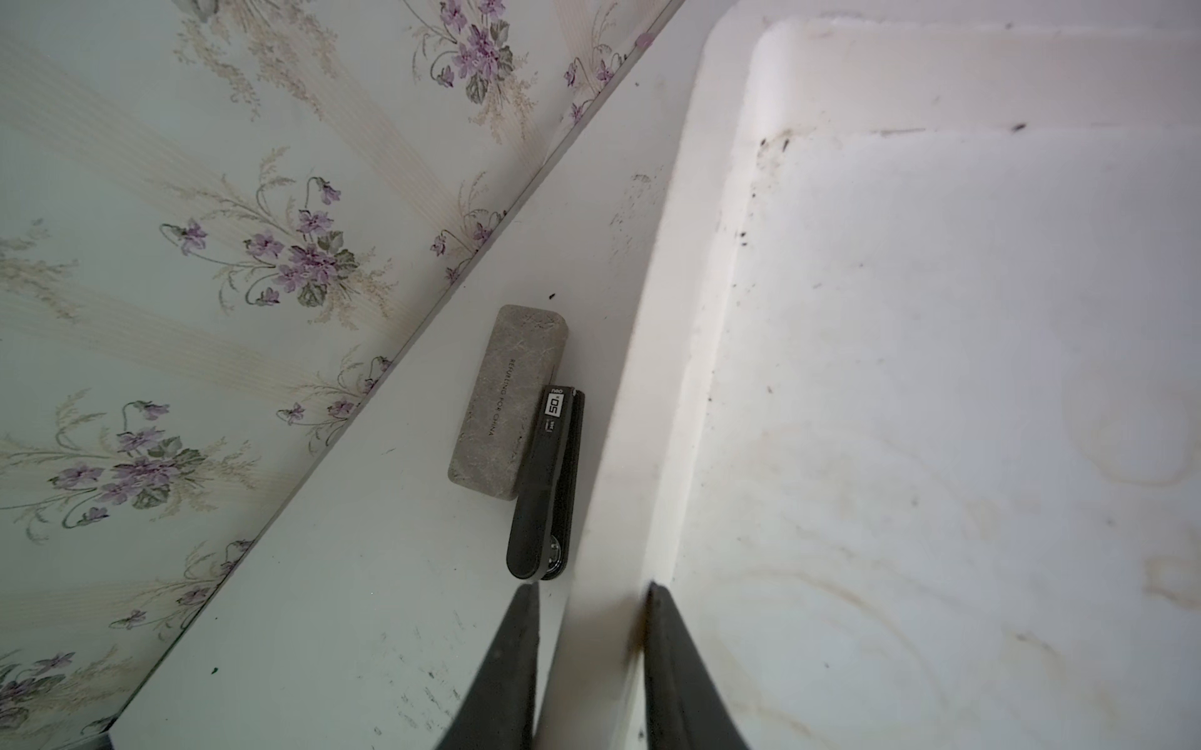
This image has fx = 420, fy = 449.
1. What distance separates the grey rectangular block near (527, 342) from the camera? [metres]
I'd estimate 0.383 metres.
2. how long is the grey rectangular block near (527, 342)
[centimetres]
Estimated 15.9 centimetres.
